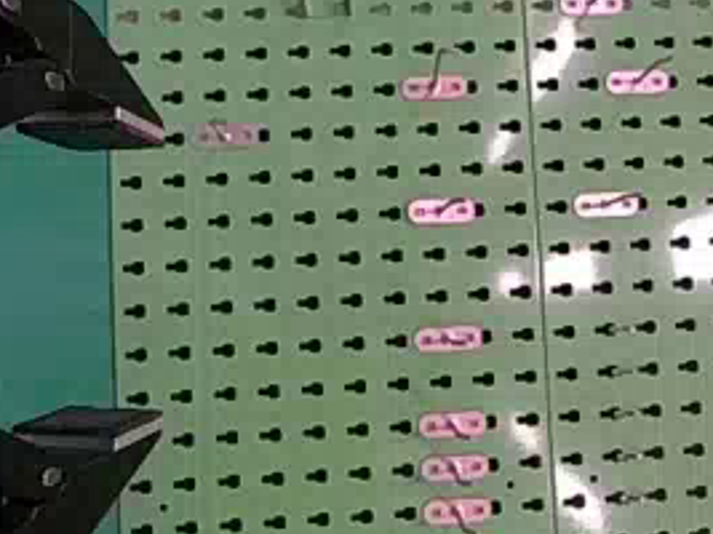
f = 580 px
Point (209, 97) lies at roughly 78.1 centimeters from the camera.
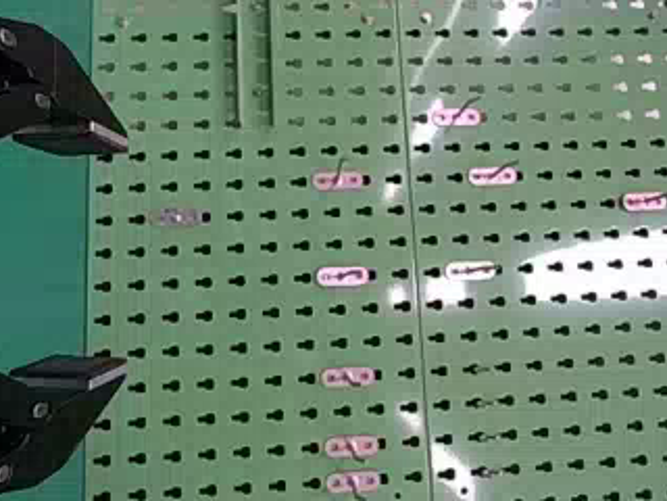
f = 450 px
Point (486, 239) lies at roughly 82.3 centimeters from the camera.
